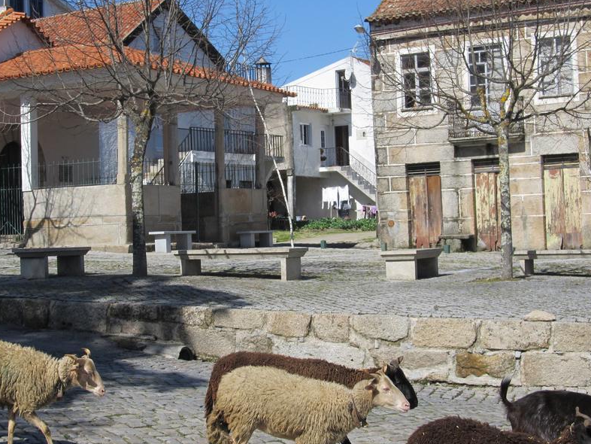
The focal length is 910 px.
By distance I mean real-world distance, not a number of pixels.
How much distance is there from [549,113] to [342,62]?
32353 millimetres

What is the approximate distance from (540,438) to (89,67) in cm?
1397

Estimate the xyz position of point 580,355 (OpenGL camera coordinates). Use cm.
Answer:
(273, -128, -887)

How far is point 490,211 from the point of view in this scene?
78.6 ft

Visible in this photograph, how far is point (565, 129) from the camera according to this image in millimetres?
22731

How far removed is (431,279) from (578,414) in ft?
32.0

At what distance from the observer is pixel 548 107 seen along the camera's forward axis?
2320 centimetres

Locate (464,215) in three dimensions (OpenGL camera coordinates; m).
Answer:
(4.46, 0.17, -24.25)

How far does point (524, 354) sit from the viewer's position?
911 centimetres

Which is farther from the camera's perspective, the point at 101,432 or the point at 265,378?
the point at 101,432

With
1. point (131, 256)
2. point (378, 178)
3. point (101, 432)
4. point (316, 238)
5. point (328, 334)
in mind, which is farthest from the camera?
point (316, 238)

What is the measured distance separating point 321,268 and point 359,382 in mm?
12187

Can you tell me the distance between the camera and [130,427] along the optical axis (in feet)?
23.5

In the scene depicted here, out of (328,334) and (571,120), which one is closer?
(328,334)

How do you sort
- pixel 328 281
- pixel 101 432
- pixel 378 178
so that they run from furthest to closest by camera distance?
pixel 378 178, pixel 328 281, pixel 101 432

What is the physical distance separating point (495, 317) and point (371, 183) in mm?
35098

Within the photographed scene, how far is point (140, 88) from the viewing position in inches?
602

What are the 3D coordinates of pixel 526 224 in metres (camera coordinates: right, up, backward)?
(5.88, -0.06, -23.39)

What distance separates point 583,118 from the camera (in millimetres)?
21511

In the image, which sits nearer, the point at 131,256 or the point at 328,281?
the point at 328,281

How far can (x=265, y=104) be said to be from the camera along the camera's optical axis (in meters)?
26.3

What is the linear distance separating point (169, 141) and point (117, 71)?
789 centimetres

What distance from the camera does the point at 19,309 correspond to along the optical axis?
474 inches
